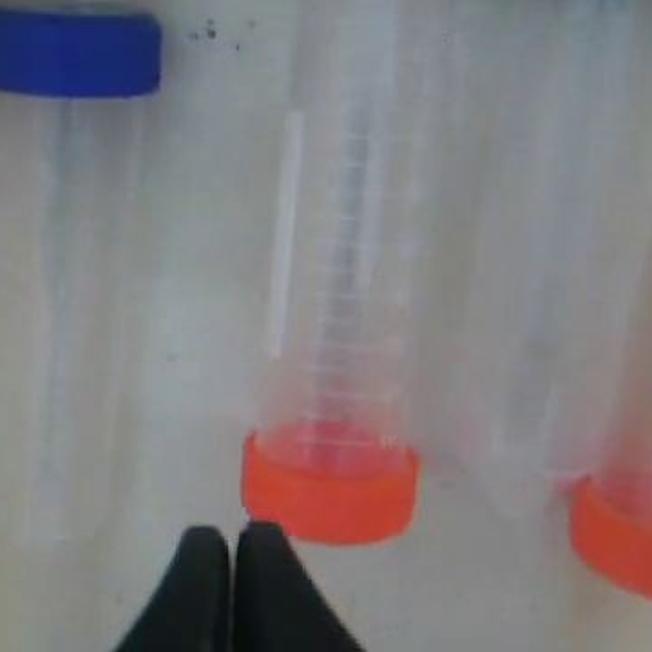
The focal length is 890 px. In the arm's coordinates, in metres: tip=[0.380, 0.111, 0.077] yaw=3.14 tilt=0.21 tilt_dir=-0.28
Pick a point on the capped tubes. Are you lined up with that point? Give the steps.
Capped tubes: at (337, 319)
Going straight down, the gripper lands at: (296, 415)
Error right in the image ≈ 0.006 m
Error up in the image ≈ 0.018 m
Image right, in the arm's axes = (cos(yaw), sin(yaw)) = (cos(3.14), sin(3.14)) = (-1.000, 0.002)
Image up, in the arm's axes = (-sin(yaw), cos(yaw)) = (-0.002, -1.000)
Move = error right · image right + error up · image up = 0.006 · (-1.000, 0.002) + 0.018 · (-0.002, -1.000) = (-0.006, -0.018) m
New position = tip + move = (0.380, 0.111) + (-0.006, -0.018) = (0.374, 0.093) m
Distance to move = √((-0.006)² + (-0.018)²) = 0.019 m
Lined up (within 0.02 m)? 0.019 < 0.02, so yes
